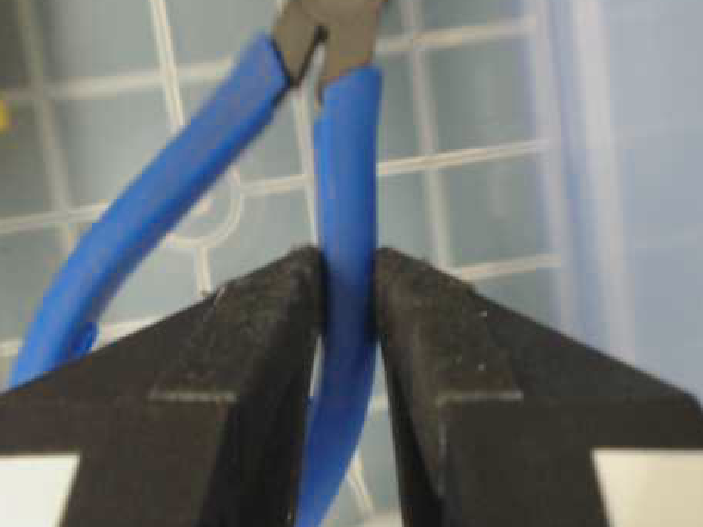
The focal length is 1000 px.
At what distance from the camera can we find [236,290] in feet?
0.42

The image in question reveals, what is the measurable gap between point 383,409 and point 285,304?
9.8 centimetres

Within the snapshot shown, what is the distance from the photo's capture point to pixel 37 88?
20.5cm

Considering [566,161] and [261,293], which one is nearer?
[261,293]

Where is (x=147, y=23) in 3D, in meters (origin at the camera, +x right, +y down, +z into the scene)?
(-0.042, -0.049, 0.205)

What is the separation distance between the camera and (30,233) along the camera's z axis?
0.21 meters

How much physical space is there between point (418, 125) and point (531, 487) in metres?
0.14

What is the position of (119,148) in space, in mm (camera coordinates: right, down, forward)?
(-48, -24, 206)

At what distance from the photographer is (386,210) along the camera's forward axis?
21.1 centimetres

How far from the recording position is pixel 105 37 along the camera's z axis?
0.20 m

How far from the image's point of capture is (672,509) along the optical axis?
0.254ft

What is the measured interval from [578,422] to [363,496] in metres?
0.14

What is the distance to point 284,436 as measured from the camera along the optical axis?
0.13 metres

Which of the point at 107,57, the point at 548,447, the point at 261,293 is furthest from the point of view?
the point at 107,57

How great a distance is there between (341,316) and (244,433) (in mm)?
49

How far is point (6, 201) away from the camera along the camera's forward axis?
0.676 feet

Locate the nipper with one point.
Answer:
[333, 54]

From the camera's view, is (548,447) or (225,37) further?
(225,37)
